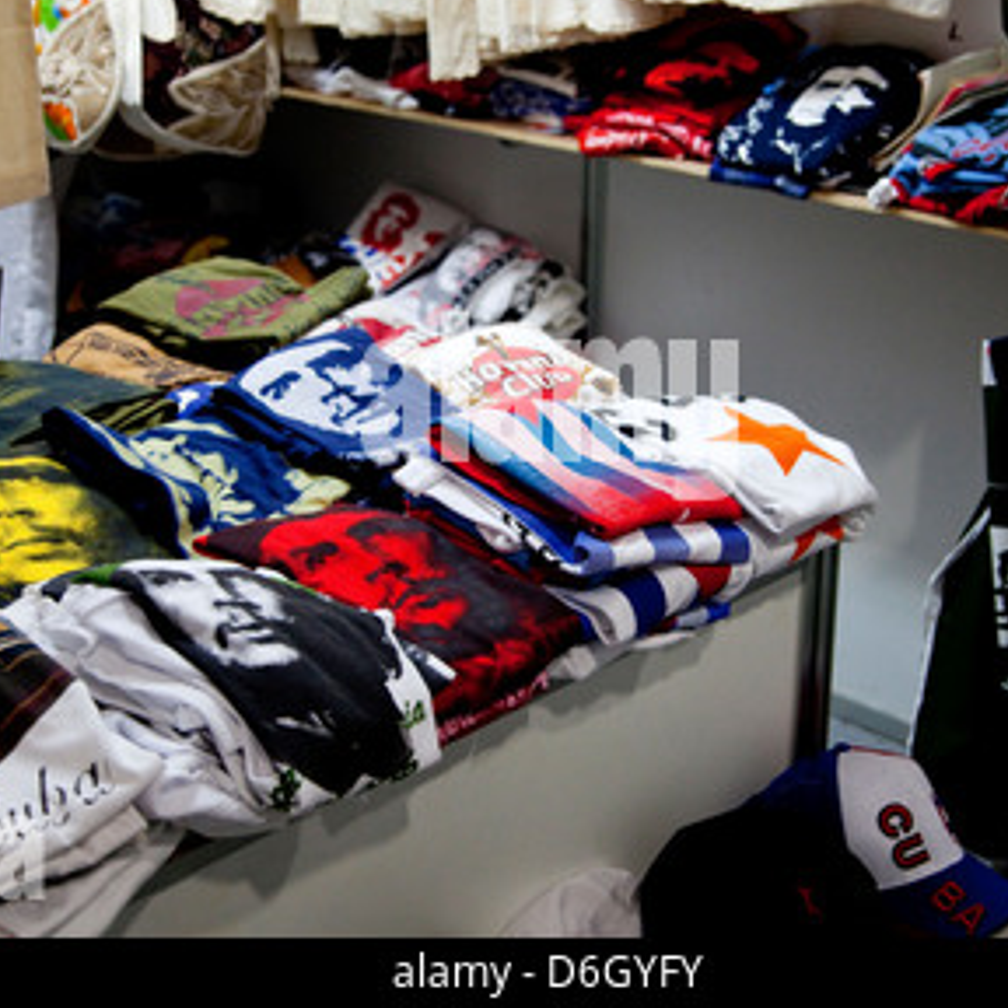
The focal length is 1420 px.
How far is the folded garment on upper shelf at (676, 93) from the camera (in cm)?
218.8
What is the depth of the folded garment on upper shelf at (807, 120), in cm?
200.6
